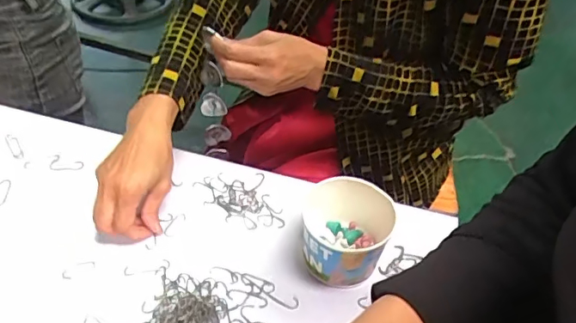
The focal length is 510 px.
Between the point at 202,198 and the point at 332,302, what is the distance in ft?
0.643

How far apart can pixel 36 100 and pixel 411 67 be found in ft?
2.151

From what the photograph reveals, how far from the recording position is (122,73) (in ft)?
7.228

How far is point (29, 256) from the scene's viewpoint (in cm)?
52.4

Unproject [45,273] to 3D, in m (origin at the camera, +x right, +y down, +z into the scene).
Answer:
(-0.242, 0.112, 0.510)

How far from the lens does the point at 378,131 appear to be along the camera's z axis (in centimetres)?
70.6

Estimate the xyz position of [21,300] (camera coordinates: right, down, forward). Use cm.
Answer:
(-25.4, 13.3, 48.7)

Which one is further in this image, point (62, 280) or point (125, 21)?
point (125, 21)

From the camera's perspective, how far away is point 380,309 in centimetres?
29.1

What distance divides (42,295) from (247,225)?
0.217 metres

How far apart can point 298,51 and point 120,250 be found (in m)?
0.292

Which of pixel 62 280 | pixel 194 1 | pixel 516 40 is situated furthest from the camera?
pixel 194 1

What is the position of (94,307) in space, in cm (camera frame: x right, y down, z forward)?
(-18.7, 14.1, 49.3)

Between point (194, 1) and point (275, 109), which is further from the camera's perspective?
point (275, 109)

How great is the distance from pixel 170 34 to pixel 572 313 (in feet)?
1.721

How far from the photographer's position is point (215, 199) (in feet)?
1.972

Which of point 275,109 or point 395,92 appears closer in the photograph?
point 395,92

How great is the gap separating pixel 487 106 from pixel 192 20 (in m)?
0.378

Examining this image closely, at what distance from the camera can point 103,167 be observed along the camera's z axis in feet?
1.754

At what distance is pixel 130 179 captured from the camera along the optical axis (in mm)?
521

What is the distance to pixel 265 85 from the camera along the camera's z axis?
571 mm

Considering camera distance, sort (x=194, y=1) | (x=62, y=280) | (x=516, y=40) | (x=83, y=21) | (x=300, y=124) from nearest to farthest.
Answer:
1. (x=62, y=280)
2. (x=516, y=40)
3. (x=194, y=1)
4. (x=300, y=124)
5. (x=83, y=21)

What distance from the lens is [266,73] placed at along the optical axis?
0.557 metres
